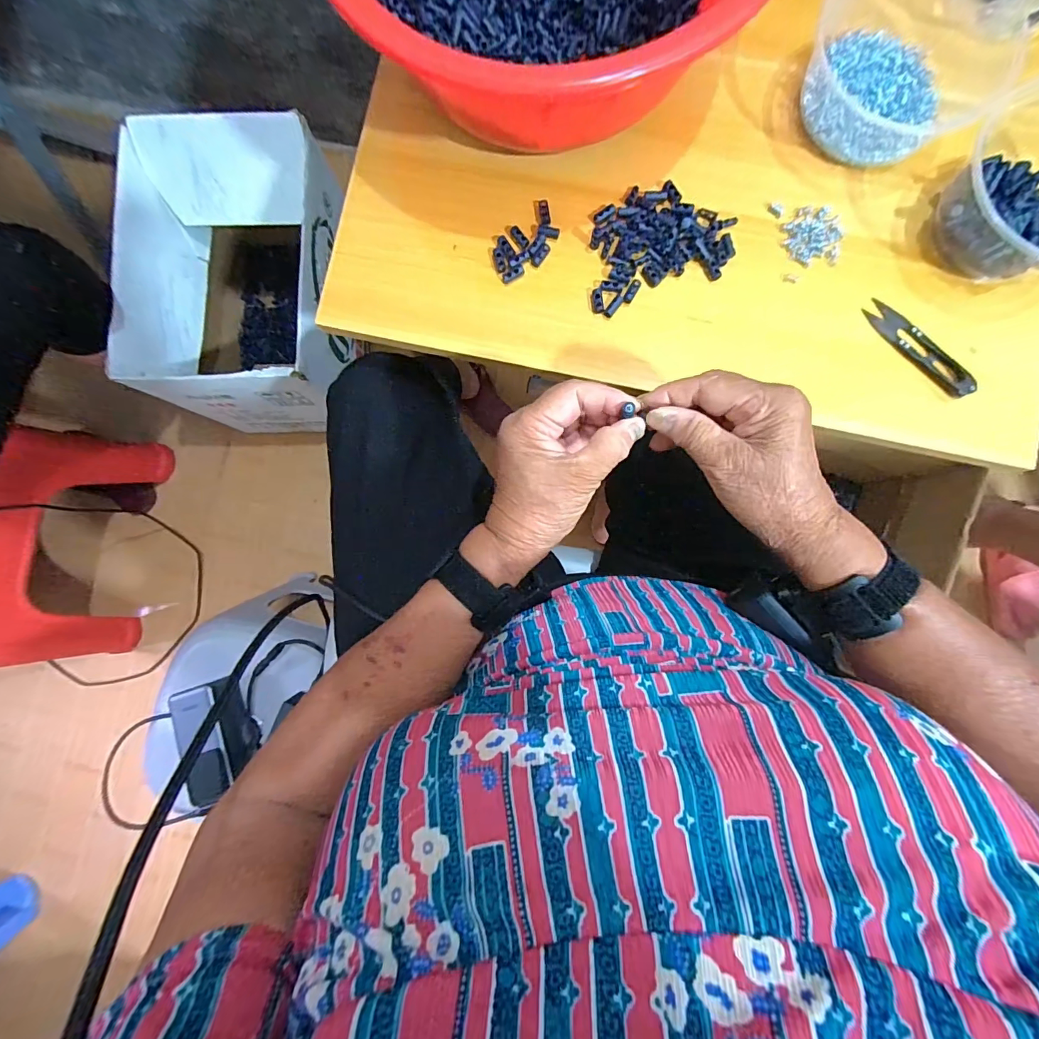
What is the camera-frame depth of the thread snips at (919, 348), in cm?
35.1
